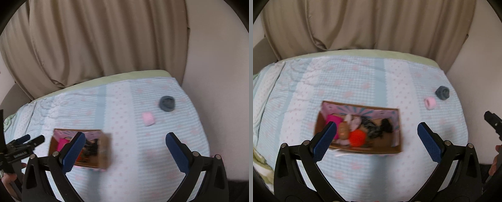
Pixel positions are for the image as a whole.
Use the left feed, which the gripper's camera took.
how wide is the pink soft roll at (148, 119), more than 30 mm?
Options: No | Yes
Yes
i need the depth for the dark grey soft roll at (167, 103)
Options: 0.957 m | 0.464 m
0.464 m
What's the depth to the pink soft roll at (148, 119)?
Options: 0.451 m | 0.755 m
0.451 m
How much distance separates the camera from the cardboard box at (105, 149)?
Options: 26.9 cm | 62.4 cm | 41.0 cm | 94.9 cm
41.0 cm
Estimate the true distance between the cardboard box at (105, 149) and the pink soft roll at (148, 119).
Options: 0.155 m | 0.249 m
0.249 m
